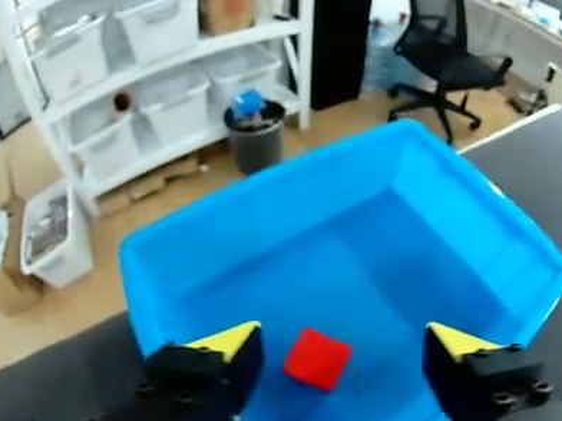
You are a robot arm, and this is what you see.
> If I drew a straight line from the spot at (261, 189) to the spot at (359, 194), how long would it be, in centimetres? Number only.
9.2
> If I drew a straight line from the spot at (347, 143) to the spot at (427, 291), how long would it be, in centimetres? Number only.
12.2
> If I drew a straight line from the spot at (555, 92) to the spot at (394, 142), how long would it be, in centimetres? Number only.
138.7
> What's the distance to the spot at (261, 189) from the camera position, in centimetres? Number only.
18.4
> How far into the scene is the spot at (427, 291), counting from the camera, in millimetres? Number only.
198
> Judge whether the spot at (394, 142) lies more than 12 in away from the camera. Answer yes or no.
No
